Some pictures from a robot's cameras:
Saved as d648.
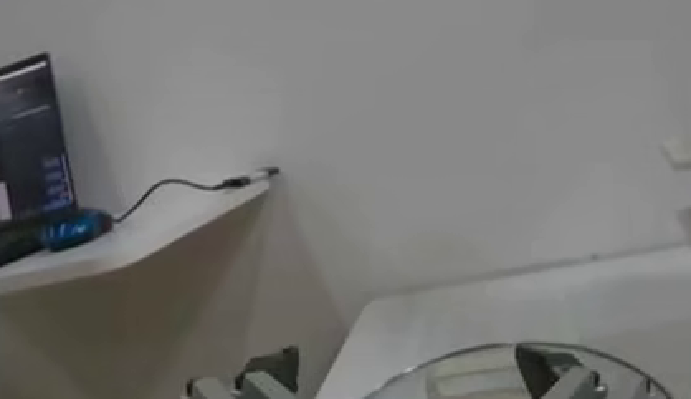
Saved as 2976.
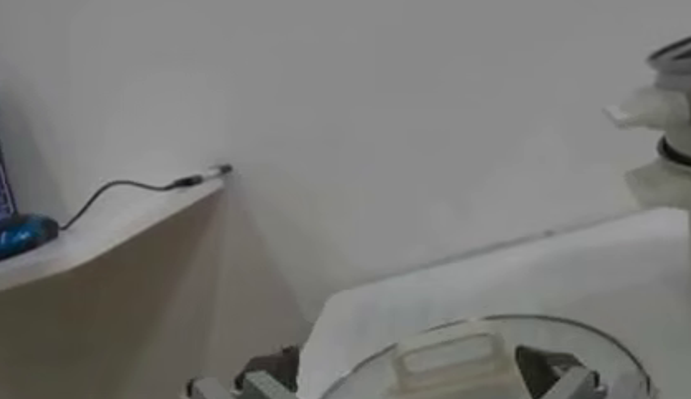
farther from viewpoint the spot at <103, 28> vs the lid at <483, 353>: The spot at <103, 28>
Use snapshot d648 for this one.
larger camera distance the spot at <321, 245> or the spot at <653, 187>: The spot at <321, 245>
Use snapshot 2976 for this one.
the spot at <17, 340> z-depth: 90.1 centimetres
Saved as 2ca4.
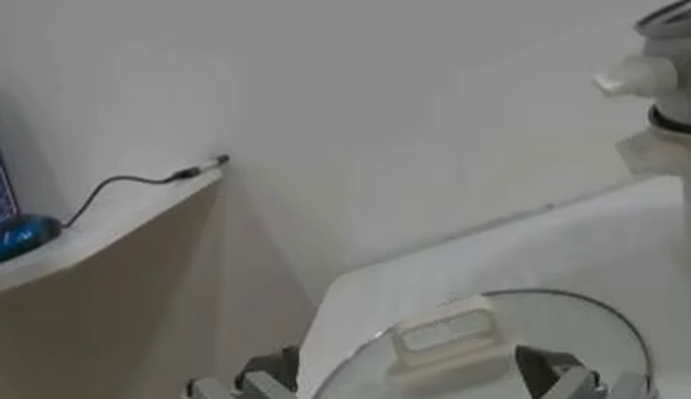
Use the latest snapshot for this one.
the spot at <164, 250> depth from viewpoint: 83.7 centimetres
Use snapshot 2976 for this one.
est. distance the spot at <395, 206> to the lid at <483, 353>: 36.4 centimetres
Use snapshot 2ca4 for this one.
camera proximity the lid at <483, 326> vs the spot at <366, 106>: The lid at <483, 326>
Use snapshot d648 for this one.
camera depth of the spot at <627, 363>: 46.0 centimetres
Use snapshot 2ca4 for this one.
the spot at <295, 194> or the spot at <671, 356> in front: The spot at <671, 356>
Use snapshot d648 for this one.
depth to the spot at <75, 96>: 85.9 centimetres
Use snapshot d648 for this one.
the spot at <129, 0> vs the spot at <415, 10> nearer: The spot at <415, 10>
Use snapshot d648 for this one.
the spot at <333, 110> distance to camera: 75.1 centimetres
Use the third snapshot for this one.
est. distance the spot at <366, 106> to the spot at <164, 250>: 37.6 centimetres
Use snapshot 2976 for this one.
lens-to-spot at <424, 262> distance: 76.3 centimetres
